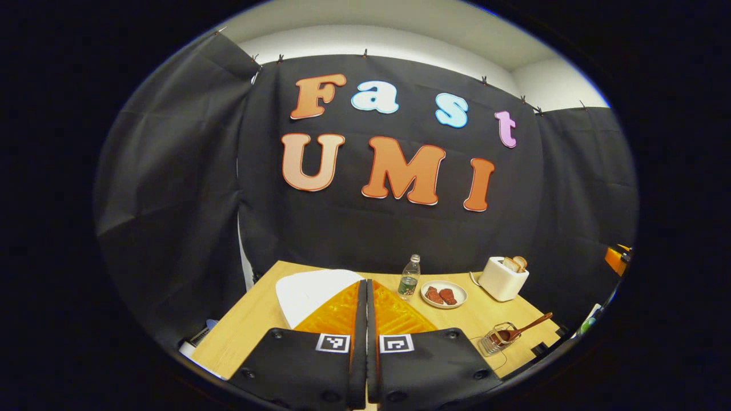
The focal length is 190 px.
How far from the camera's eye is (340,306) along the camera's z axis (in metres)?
0.102

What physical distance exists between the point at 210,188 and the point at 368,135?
2.569ft

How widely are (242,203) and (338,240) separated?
0.563 meters

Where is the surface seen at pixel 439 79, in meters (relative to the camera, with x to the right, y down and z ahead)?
(0.421, -0.818, 0.717)

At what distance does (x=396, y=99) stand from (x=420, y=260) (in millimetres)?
924

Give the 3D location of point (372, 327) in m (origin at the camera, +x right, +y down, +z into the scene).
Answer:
(0.004, 0.072, 0.077)

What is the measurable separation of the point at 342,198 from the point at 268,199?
0.394 m

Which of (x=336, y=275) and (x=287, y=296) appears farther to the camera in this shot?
(x=336, y=275)

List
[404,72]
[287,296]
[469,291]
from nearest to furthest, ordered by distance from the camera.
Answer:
[287,296], [469,291], [404,72]

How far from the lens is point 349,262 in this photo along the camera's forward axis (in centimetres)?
86.3

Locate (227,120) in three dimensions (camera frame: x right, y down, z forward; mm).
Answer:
(-688, -490, 615)

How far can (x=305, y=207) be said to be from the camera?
824mm

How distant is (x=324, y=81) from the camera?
720 mm

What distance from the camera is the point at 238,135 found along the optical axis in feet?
2.383

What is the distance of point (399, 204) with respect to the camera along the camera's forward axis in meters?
0.813

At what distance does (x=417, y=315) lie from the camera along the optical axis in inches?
3.44

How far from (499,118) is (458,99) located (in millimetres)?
305

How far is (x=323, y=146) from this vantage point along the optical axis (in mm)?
772

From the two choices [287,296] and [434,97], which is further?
[434,97]

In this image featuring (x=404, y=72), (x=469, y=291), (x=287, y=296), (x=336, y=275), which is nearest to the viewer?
(x=287, y=296)

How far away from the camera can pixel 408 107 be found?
746mm

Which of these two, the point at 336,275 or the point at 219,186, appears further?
the point at 219,186

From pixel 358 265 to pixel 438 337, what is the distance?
2.793 ft
